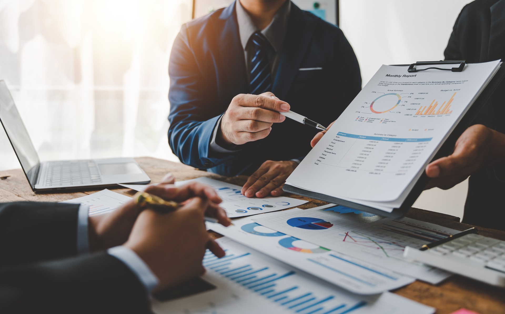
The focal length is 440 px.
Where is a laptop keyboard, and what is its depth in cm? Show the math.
Pixel: (72, 173)
Endpoints: (47, 173), (98, 172)
Span in pixels = √((98 − 47)² + (173 − 172)²) = 51 px
True span ≈ 11.6 cm
Depth = focal length × true span / span in pixels = 440 × 11.6 / 51 = 100.1 cm
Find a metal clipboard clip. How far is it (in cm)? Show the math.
Pixel: (437, 62)
Endpoints: (408, 66), (465, 63)
Span in pixels = √((465 − 408)² + (66 − 63)²) = 57 px
True span ≈ 9.4 cm
Depth = focal length × true span / span in pixels = 440 × 9.4 / 57 = 72.6 cm
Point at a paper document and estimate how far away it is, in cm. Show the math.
Pixel: (313, 257)
Endpoints: (207, 223), (410, 282)
Span in pixels = √((410 − 207)² + (282 − 223)²) = 211 px
True span ≈ 25.5 cm
Depth = focal length × true span / span in pixels = 440 × 25.5 / 211 = 53.2 cm
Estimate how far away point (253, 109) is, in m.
0.802
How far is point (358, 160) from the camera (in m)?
0.685
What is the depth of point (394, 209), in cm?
59.4
